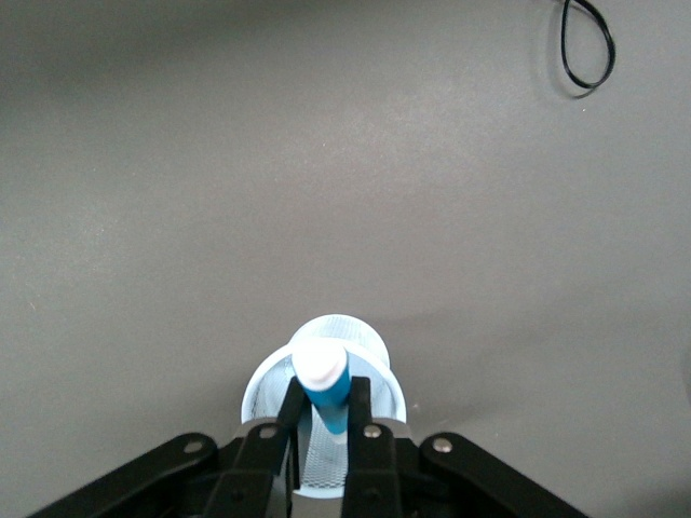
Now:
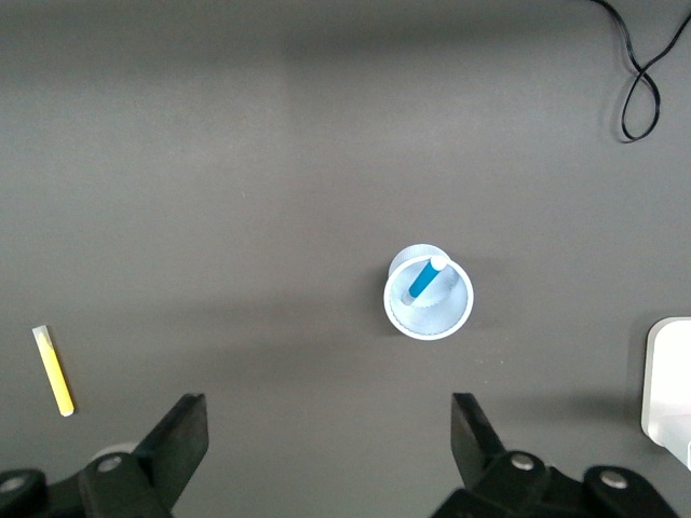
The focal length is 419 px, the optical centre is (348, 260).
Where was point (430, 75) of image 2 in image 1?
[269, 67]
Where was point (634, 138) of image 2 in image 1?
[591, 86]
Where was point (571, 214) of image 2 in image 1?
[536, 217]
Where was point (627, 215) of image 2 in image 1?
[619, 199]
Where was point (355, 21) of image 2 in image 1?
[144, 18]
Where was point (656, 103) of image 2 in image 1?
[604, 31]
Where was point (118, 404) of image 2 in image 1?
out of view
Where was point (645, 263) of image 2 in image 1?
[669, 265]
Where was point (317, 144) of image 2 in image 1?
[129, 203]
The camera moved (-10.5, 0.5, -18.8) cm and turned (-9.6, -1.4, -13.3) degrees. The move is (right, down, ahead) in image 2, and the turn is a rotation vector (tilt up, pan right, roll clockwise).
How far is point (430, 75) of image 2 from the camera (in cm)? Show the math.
In image 1: (269, 67)
Lens distortion: small
Without the rotation = (269, 67) rotated by (9.6, 1.4, 13.3) degrees = (332, -39)
Shift in y = -39 - 75 = -114 px
Pixels from centre = -39 - 260 = -299 px
Depth = (focal length × move down - pixels from centre × move ahead) / shift = (419 × 0.5 - (-299) × (-18.8)) / (-114) = (209.5 - 5621.2) / (-114) = -5411.7 / (-114) = 47.5 cm
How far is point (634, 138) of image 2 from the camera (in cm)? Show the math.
In image 1: (591, 86)
Lens distortion: small
Without the rotation = (591, 86) rotated by (9.6, 1.4, 13.3) degrees = (670, 64)
Shift in y = 64 - 138 = -74 px
Pixels from centre = 64 - 260 = -196 px
Depth = (focal length × move down - pixels from centre × move ahead) / shift = (419 × 0.5 - (-196) × (-18.8)) / (-74) = (209.5 - 3684.8) / (-74) = -3475.3 / (-74) = 47.0 cm
